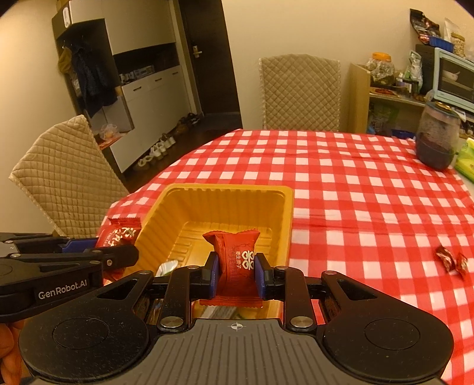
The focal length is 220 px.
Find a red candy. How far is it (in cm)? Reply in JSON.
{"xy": [236, 285], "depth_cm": 12.9}
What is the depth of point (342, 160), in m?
0.47
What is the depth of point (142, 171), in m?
2.18
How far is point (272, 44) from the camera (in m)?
1.07
